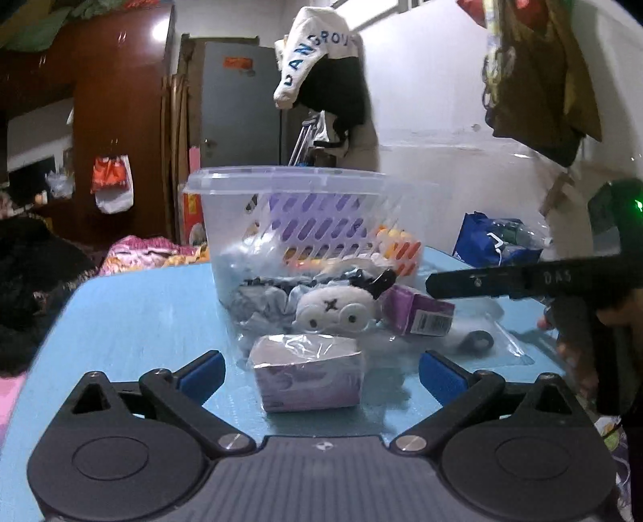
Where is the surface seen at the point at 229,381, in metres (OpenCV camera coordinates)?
(-0.065, 0.069, 0.200)

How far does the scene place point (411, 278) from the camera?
36.4 centimetres

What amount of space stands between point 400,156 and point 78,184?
2320 mm

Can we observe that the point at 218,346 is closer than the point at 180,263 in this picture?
Yes

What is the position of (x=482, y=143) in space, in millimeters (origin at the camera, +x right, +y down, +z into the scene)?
(522, -457, 783)

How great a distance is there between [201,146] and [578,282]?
2.745 meters

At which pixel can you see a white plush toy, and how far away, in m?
(338, 309), 0.189 m

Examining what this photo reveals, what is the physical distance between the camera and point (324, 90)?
1.171 meters

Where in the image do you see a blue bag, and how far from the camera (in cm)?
(490,241), 69.3 cm

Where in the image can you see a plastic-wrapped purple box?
(308, 378)

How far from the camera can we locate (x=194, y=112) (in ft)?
7.168

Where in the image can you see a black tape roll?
(478, 341)

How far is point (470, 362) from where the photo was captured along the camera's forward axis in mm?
225

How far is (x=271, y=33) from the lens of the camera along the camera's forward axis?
85.10 inches

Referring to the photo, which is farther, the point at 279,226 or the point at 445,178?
the point at 445,178

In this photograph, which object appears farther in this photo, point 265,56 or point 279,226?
point 265,56

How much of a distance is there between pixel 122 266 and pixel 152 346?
3.130 feet

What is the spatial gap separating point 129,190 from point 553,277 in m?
2.456

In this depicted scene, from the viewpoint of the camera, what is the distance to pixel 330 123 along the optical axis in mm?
1352

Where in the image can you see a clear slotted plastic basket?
(306,189)

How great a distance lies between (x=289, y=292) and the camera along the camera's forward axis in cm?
21.9

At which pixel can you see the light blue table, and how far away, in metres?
[133,313], 0.264 metres

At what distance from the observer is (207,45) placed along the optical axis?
1867 millimetres
